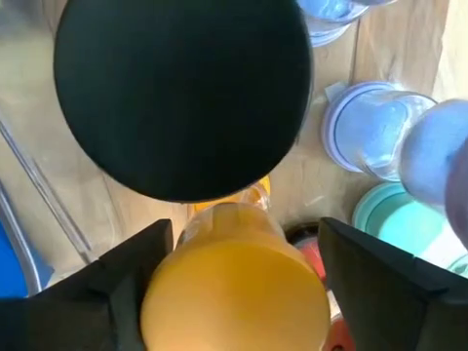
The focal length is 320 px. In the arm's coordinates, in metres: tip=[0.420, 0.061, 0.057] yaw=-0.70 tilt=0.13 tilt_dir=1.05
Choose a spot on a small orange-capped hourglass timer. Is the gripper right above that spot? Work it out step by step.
Small orange-capped hourglass timer: pixel (235, 292)
Spot straight below the gripper: (251, 230)
Error right in the picture ≈ -0.006 m
Error up in the picture ≈ 0.004 m
Picture right, in the arm's axes = (cos(yaw), sin(yaw)) = (cos(-0.70), sin(-0.70)) = (0.765, -0.644)
Picture up, in the arm's axes = (-sin(yaw), cos(yaw)) = (0.644, 0.765)
Move = error right × picture right + error up × picture up = -0.006 × (0.765, -0.644) + 0.004 × (0.644, 0.765) = (-0.002, 0.007) m
Goal = tip + move = (0.420, 0.061) + (-0.002, 0.007) = (0.418, 0.068) m
Length of the move = √((-0.002)² + 0.007²) = 0.007 m
Lined up (within 0.02 m)? 0.007 < 0.02, so yes
